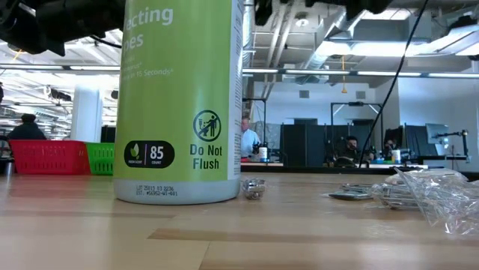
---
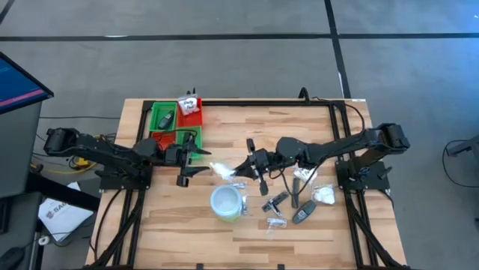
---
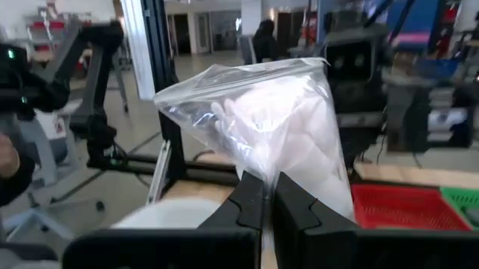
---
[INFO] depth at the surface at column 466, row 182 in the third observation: 22 inches.
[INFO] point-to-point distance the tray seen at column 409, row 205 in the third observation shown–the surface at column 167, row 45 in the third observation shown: 22 inches.
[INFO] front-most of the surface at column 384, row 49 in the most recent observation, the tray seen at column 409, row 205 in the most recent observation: The surface at column 384, row 49 in the most recent observation.
